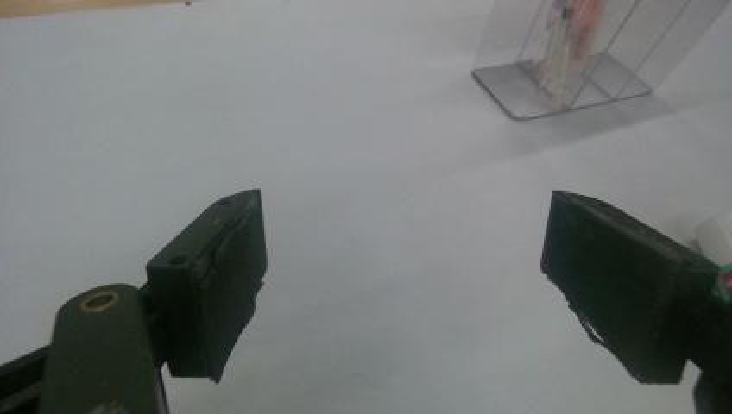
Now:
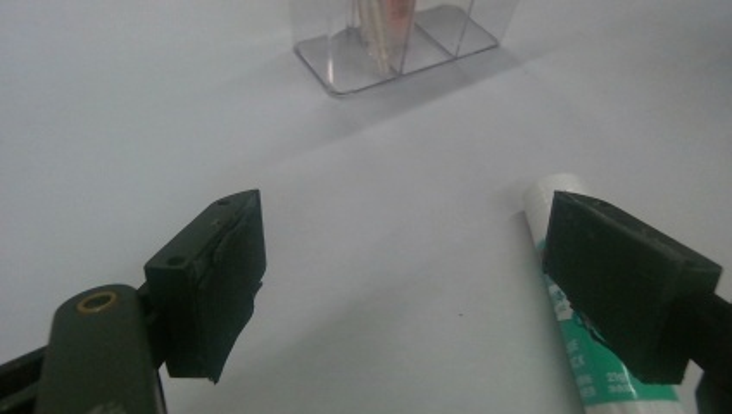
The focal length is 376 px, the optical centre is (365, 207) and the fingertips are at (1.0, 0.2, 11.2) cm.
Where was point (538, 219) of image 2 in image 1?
[714, 250]
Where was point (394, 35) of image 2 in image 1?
[572, 75]
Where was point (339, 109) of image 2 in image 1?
[517, 132]
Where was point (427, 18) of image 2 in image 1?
[593, 64]
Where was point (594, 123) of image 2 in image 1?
out of view
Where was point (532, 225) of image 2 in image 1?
[707, 253]
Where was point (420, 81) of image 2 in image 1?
[585, 116]
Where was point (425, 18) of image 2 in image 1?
[592, 64]
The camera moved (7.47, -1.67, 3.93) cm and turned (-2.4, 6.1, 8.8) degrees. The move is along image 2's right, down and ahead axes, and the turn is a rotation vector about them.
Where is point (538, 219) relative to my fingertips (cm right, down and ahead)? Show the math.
Same point in image 1: (714, 250)
Lens distortion: small
Without the rotation = (714, 250) rotated by (2.4, -6.1, -8.8) degrees = (647, 185)
Parallax in x = 647 − 538 = 109 px
Pixels from centre = 647 − 365 = 282 px
Depth = (focal length × move right − pixels from centre × move ahead) / parallax = (376 × 7.47 − 282 × 3.93) / 109 = (2808.72 − 1108.26) / 109 = 1700.46 / 109 = 15.6 cm
Right of the camera = (x − centre x) × depth / focal length = (538 − 365) × 15.6 / 376 = 7.2 cm
Down from the camera = (y − centre y) × depth / focal length = (219 − 207) × 15.6 / 376 = 0.5 cm
From the fingertips = (right, down, depth) − fingertips = (7.2, 0.5, 15.6) − (1.0, 0.2, 11.2) = (6.2, 0.3, 4.4) cm
Is that point where the fingertips would close? no
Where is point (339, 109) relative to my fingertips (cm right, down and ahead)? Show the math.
Same point in image 1: (517, 132)
Lens distortion: small
Without the rotation = (517, 132) rotated by (2.4, -6.1, -8.8) degrees = (460, 100)
Parallax in x = 460 − 339 = 121 px
Pixels from centre = 460 − 365 = 95 px
Depth = (focal length × move right − pixels from centre × move ahead) / parallax = (376 × 7.47 − 95 × 3.93) / 121 = (2808.72 − 373.35) / 121 = 2435.37 / 121 = 20.1 cm
Right of the camera = (x − centre x) × depth / focal length = (339 − 365) × 20.1 / 376 = -1.4 cm
Down from the camera = (y − centre y) × depth / focal length = (109 − 207) × 20.1 / 376 = -5.2 cm
From the fingertips = (right, down, depth) − fingertips = (-1.4, -5.2, 20.1) − (1.0, 0.2, 11.2) = (-2.4, -5.4, 8.9) cm
Is that point where the fingertips would close? no
